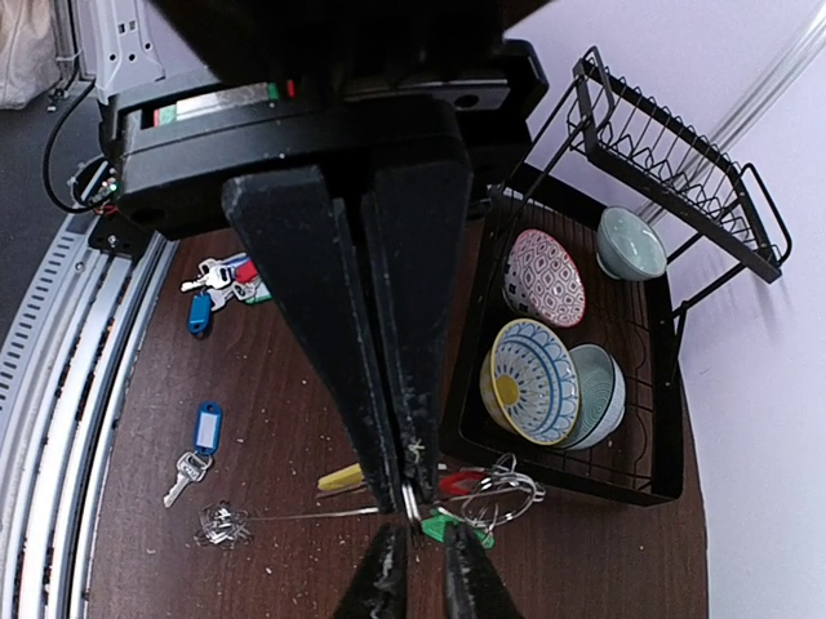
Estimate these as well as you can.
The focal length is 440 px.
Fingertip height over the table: 294 mm
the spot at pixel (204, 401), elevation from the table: 0 mm
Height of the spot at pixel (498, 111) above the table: 344 mm
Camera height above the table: 395 mm
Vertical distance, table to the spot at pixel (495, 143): 337 mm
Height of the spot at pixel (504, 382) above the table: 30 mm
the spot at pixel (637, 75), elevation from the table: 237 mm
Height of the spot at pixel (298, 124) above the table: 344 mm
